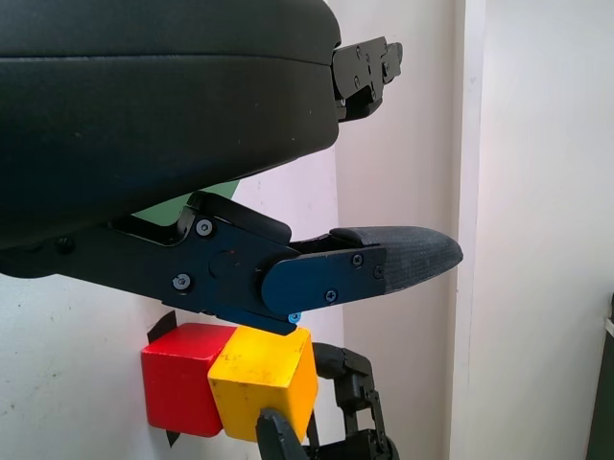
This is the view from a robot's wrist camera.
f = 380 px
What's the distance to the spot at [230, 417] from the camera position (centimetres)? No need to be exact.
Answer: 19 centimetres
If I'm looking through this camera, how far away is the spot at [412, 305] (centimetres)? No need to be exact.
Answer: 66 centimetres
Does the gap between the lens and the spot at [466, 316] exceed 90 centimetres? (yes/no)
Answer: No
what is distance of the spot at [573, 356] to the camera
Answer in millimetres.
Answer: 680 millimetres
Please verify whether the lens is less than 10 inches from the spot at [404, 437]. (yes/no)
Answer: No
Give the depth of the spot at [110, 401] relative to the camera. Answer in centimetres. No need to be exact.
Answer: 19 centimetres
